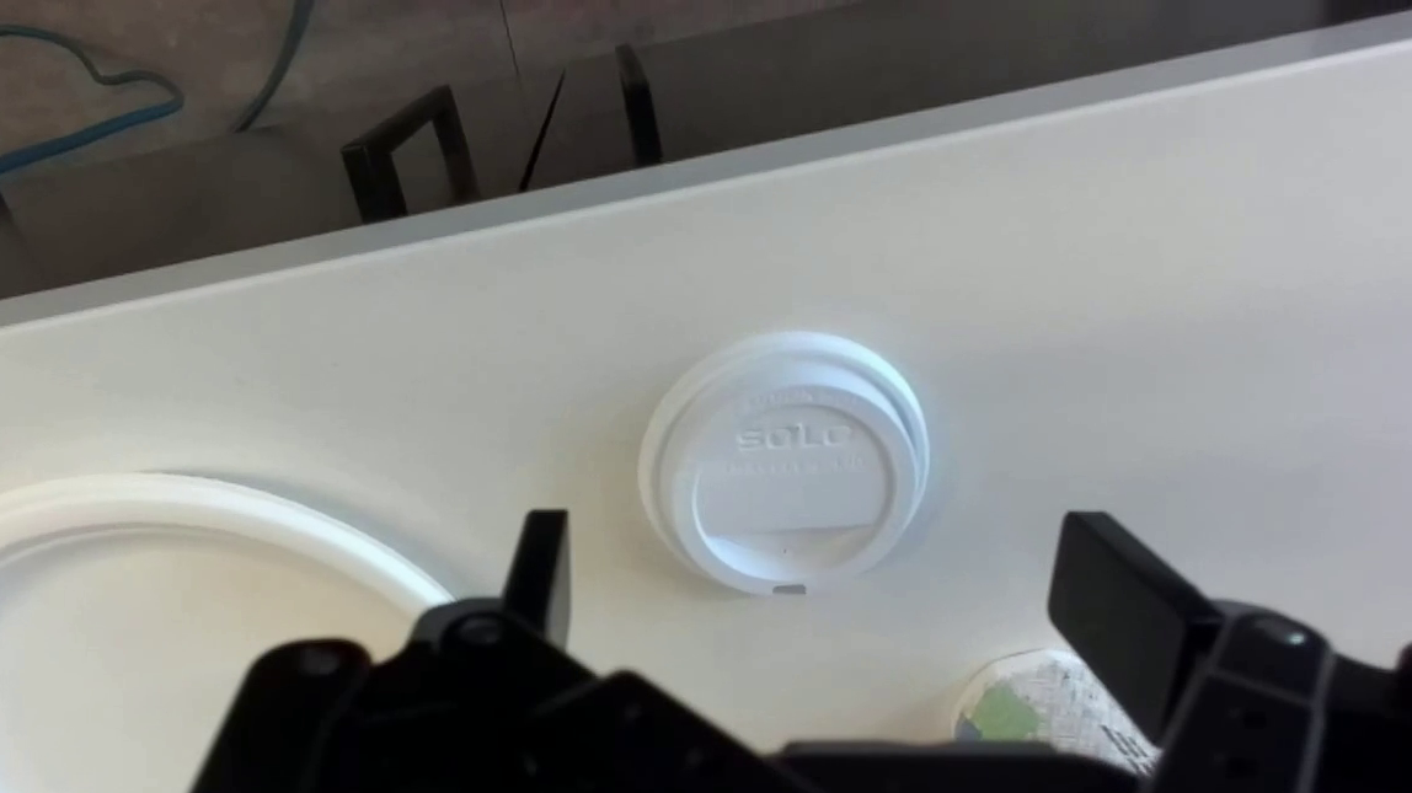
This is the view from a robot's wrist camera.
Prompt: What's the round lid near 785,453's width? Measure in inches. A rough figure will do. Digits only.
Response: 4

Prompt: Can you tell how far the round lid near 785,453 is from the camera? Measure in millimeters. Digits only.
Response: 279

